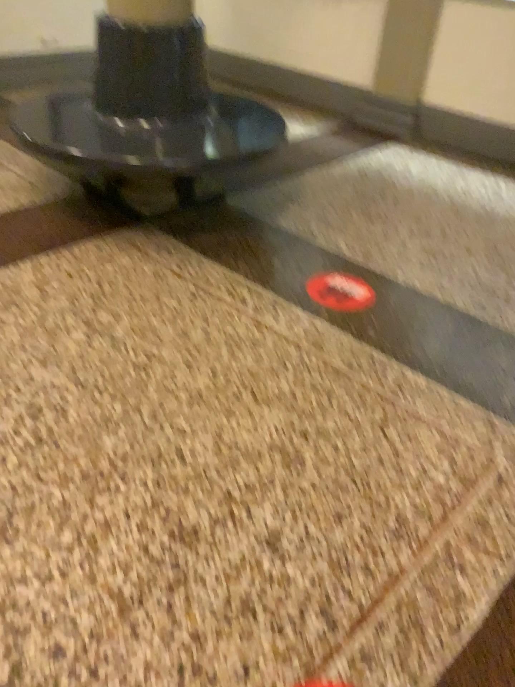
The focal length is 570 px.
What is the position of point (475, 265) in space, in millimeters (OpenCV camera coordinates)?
(1066, -344, 2791)

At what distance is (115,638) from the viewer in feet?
3.99

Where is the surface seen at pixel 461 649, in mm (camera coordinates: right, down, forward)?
(450, 687, 1254)

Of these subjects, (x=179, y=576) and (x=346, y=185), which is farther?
(x=346, y=185)

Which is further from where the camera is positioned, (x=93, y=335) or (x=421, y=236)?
(x=421, y=236)

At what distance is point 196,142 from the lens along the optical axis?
8.52 feet

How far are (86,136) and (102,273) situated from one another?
625 millimetres

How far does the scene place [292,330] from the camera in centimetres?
222

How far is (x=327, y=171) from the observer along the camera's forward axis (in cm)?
378

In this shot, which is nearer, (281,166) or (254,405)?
(254,405)

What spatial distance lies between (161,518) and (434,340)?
4.22 ft

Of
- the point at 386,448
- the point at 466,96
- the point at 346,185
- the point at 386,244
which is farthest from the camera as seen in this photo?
the point at 466,96

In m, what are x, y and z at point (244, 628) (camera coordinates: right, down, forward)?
(-0.03, 0.64, 1.26)

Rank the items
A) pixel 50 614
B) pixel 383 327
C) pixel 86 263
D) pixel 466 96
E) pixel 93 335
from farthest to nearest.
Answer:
pixel 466 96 → pixel 86 263 → pixel 383 327 → pixel 93 335 → pixel 50 614

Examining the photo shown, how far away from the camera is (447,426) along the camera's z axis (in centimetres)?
183

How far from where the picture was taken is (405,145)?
4.38 meters

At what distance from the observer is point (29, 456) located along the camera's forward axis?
161 centimetres

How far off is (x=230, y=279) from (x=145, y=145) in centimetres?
70

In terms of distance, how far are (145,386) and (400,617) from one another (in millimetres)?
1025

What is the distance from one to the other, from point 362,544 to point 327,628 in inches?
9.6

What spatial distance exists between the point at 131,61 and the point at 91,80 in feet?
3.23

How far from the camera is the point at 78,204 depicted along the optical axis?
3027 millimetres

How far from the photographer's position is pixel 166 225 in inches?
114
